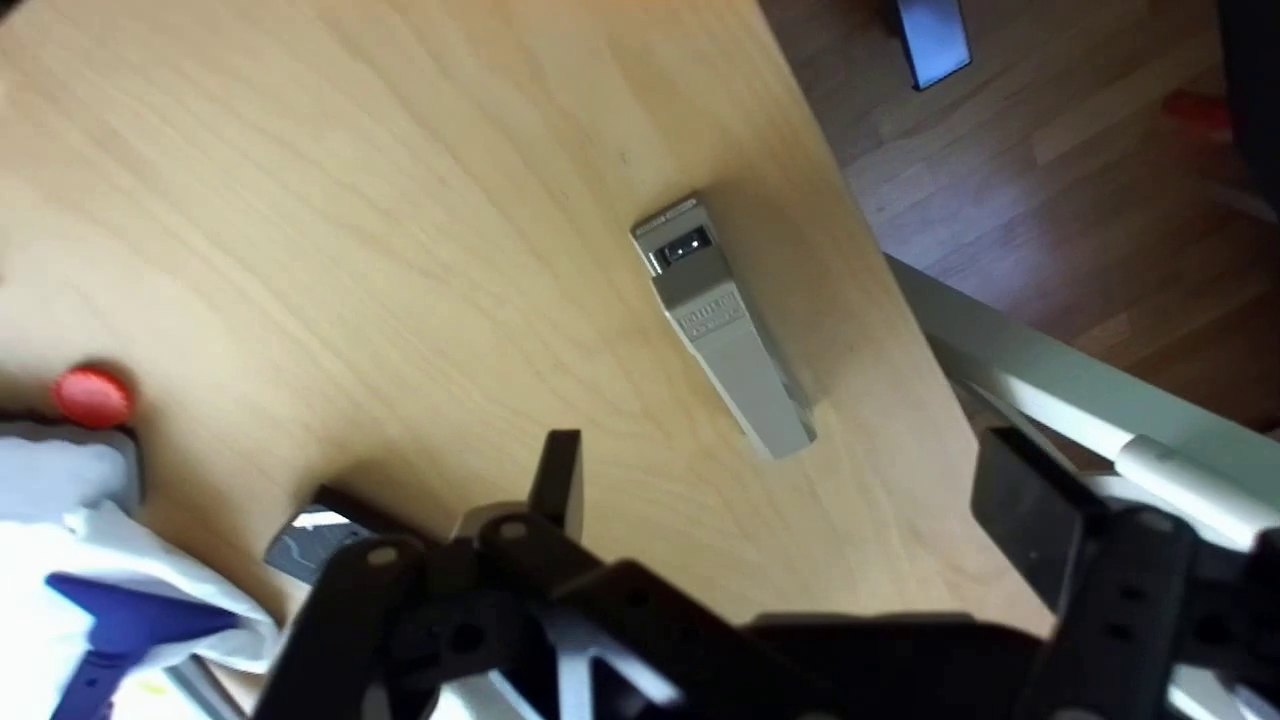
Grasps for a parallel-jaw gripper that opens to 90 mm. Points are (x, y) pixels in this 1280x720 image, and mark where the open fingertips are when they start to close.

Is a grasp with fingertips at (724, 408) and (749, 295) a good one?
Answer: No

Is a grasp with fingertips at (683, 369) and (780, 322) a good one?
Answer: Yes

